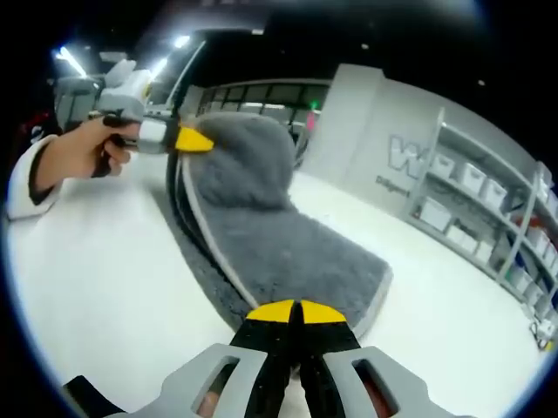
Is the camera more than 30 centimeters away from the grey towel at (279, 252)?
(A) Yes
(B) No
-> B
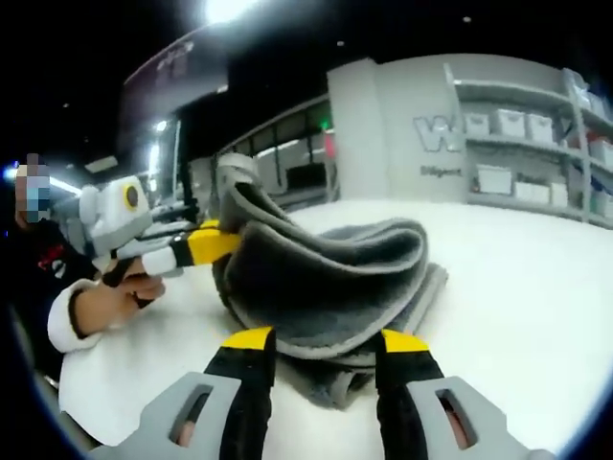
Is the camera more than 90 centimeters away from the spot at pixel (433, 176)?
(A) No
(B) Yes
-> B
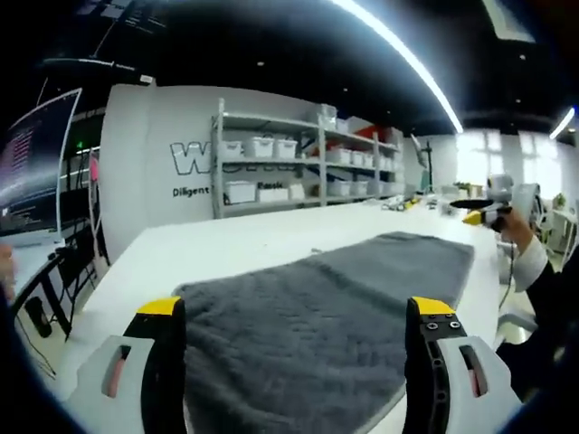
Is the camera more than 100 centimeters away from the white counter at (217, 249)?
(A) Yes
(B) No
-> B
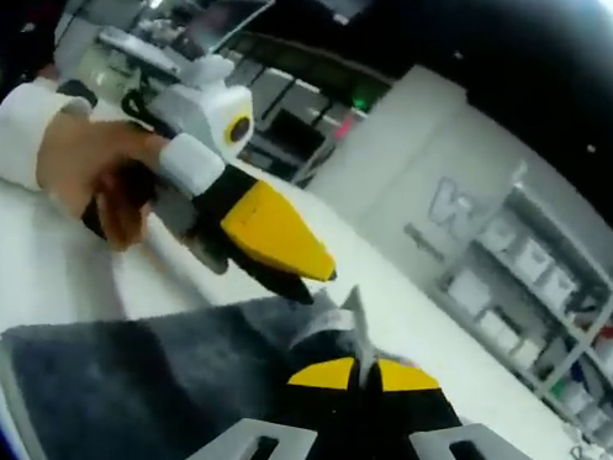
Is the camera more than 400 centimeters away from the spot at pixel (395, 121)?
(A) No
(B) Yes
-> A
